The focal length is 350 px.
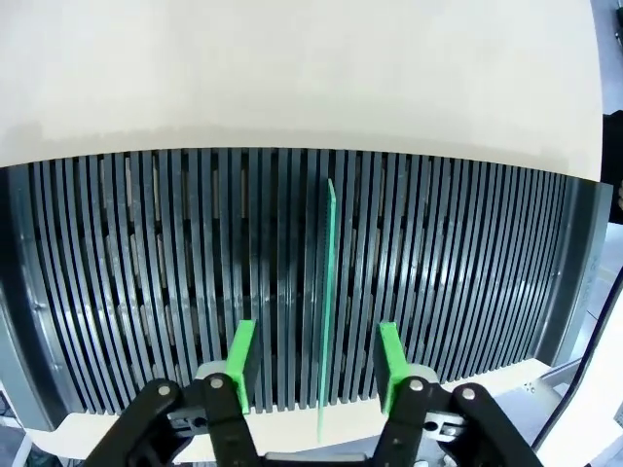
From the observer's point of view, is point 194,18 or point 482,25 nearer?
point 194,18

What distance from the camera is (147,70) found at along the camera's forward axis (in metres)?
0.17

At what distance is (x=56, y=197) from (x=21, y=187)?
0.084 feet

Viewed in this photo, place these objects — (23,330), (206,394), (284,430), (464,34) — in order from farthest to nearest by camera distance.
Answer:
(284,430), (464,34), (23,330), (206,394)

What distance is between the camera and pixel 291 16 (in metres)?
0.18

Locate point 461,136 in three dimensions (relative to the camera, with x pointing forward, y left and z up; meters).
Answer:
(0.228, -0.109, 0.078)

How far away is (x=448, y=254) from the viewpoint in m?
0.22

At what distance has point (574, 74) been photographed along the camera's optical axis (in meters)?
0.23

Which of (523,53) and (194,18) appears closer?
(194,18)

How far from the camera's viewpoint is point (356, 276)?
212 mm

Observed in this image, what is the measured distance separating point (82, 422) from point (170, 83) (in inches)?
10.87

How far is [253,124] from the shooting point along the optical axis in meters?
0.20

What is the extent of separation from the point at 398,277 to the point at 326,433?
161mm

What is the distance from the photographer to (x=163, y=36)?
166 mm

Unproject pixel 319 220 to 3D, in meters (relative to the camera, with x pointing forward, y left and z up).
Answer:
(0.197, -0.005, 0.013)

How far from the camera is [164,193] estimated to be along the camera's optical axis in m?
0.17

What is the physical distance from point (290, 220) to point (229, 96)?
0.08 m

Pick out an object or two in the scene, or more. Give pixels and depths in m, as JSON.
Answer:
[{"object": "BCB", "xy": [329, 252], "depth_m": 0.188}, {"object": "rack", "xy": [146, 271], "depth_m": 0.182}]
